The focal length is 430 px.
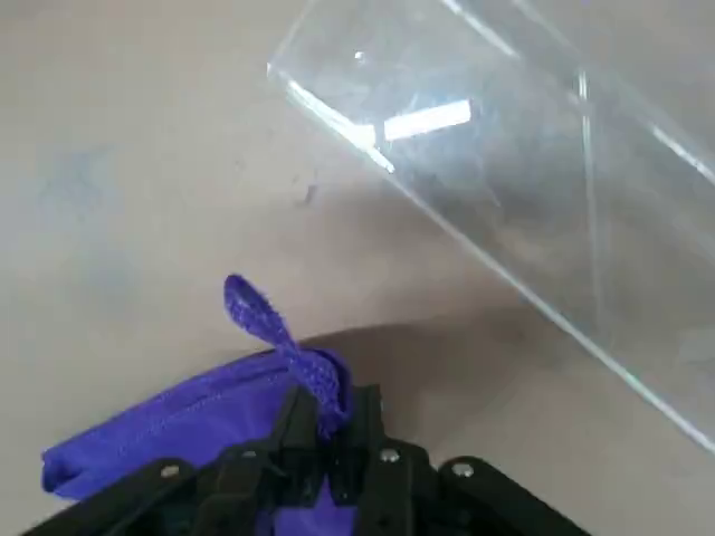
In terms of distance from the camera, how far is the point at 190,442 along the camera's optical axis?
24.0cm

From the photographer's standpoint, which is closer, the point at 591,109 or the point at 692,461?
the point at 591,109

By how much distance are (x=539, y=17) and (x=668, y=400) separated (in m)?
0.187

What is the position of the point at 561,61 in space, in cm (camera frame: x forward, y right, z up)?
(18.0, 8.4, 8.9)

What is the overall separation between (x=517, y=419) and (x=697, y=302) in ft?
0.326

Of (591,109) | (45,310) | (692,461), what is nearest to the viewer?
(591,109)

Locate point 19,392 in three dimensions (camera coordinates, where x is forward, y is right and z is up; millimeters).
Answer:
(262, -209, -74)

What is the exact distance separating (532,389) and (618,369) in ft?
0.136

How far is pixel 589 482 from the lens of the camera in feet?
0.736

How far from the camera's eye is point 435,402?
22.6 cm

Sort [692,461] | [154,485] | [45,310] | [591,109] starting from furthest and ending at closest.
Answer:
[45,310], [692,461], [591,109], [154,485]

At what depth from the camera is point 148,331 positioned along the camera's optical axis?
0.239 metres

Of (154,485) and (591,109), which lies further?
(591,109)

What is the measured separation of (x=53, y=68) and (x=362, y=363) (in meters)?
0.213

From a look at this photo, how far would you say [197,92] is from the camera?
204 mm

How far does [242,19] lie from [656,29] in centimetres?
17.4

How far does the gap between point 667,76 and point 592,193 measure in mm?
53

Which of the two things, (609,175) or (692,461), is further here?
(692,461)

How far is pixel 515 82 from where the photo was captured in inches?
7.26

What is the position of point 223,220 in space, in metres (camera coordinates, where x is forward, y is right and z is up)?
(0.218, -0.069, 0.026)

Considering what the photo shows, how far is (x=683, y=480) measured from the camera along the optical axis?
217 mm

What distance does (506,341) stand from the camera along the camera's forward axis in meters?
0.213

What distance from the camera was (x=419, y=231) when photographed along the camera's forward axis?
0.675ft
